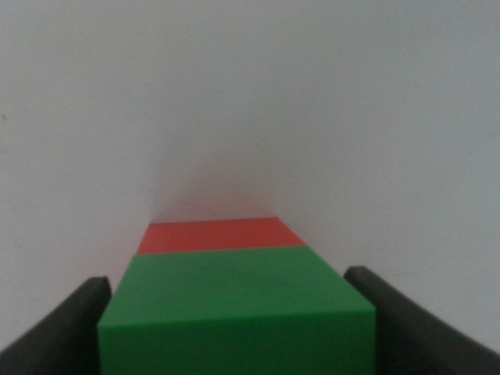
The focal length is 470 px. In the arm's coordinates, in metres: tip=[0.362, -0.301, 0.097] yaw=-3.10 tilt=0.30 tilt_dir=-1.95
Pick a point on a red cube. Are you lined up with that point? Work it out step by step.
Red cube: at (219, 234)
Going straight down, the gripper lands at: (234, 310)
Gap right in the image ≈ 0.000 m
Gap up in the image ≈ 0.012 m
Image right, in the arm's axes = (cos(yaw), sin(yaw)) = (cos(-3.10), sin(-3.10)) = (-0.999, -0.042)
Image up, in the arm's axes = (-sin(yaw), cos(yaw)) = (0.042, -0.999)
Move = gap right * image right + gap up * image up = 0.000 * (-0.999, -0.042) + 0.012 * (0.042, -0.999) = (0.001, -0.012) m
New position = tip + move = (0.362, -0.301) + (0.001, -0.012) = (0.363, -0.313) m
Length of the move = sqrt(0.001^2 + (-0.012)^2) = 0.012 m
Lined up (within 0.02 m)? 0.012 < 0.02, so yes
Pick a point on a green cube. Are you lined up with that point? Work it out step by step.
Green cube: at (234, 311)
Going straight down, the gripper lands at: (234, 310)
Gap right in the image ≈ -0.004 m
Gap up in the image ≈ 0.010 m
Image right, in the arm's axes = (cos(yaw), sin(yaw)) = (cos(-3.10), sin(-3.10)) = (-0.999, -0.042)
Image up, in the arm's axes = (-sin(yaw), cos(yaw)) = (0.042, -0.999)
Move = gap right * image right + gap up * image up = -0.004 * (-0.999, -0.042) + 0.010 * (0.042, -0.999) = (0.004, -0.010) m
New position = tip + move = (0.362, -0.301) + (0.004, -0.010) = (0.366, -0.311) m
Length of the move = sqrt(0.004^2 + (-0.010)^2) = 0.011 m
Lined up (within 0.02 m)? 0.011 < 0.02, so yes
